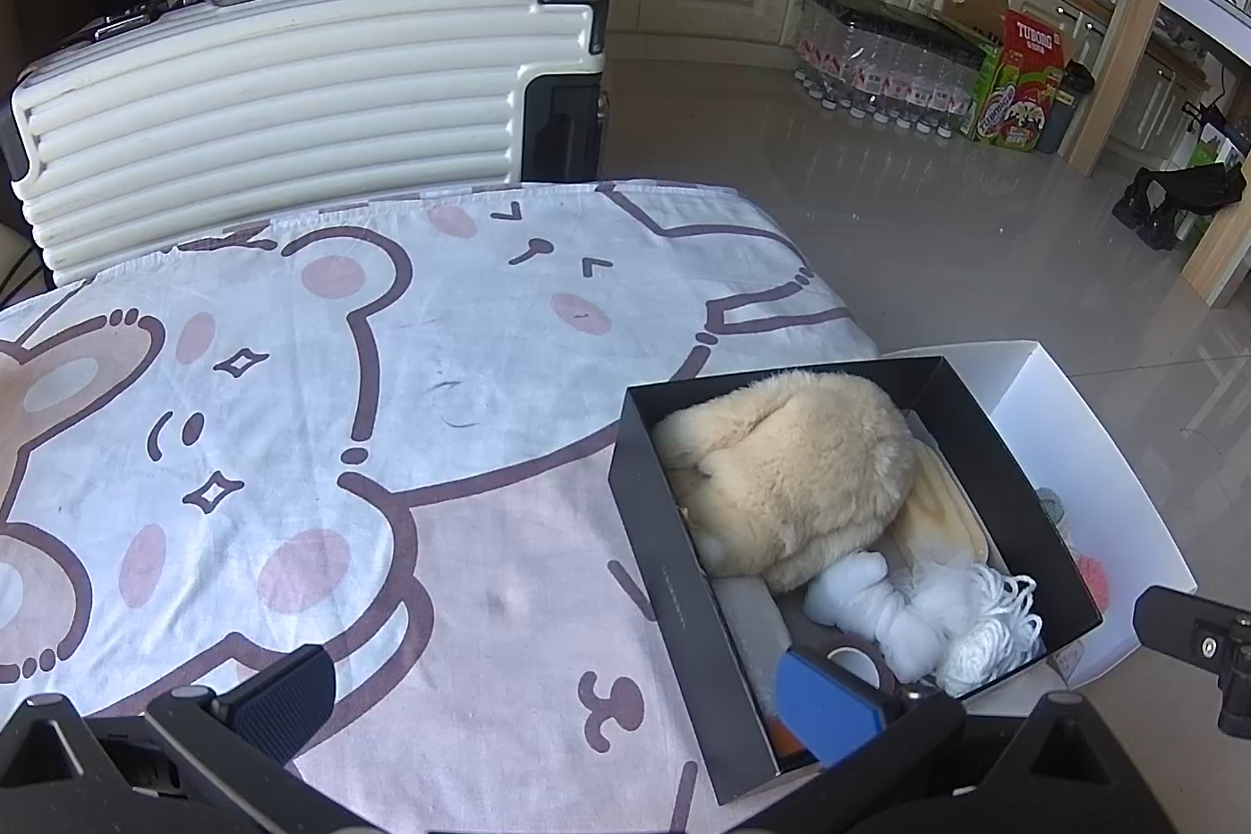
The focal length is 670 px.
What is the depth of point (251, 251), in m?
0.442
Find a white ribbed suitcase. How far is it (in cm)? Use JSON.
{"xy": [196, 114], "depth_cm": 37.5}
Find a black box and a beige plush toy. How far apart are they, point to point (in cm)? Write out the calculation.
Black box: pixel (922, 386), depth ~ 34.7 cm
Beige plush toy: pixel (792, 470), depth ~ 26.9 cm
Gap in the image plane ~ 12.7 cm
Depth gap = 34.7 - 26.9 = 7.8 cm
Straight-line distance = sqrt(gap in the image plane**2 + depth gap**2) = sqrt(12.7**2 + 7.8**2) = 14.9 cm
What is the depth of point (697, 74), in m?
1.164
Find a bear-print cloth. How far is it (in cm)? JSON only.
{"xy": [344, 429], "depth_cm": 36.0}
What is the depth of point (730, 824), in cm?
25.3
